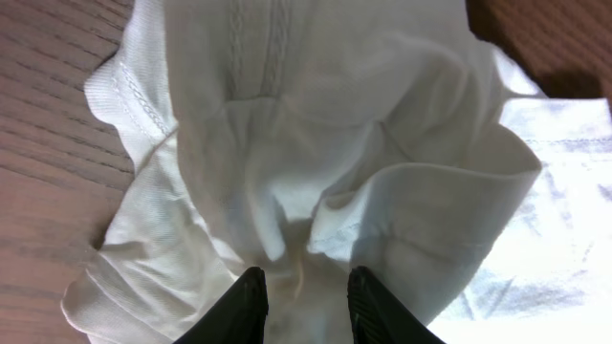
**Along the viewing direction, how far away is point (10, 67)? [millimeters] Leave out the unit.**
89

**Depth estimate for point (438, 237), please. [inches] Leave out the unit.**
3.2

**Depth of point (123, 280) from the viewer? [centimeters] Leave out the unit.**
11.0

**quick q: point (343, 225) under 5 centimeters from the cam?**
No

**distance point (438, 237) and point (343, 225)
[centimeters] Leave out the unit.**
2.6

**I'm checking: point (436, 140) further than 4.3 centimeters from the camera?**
Yes

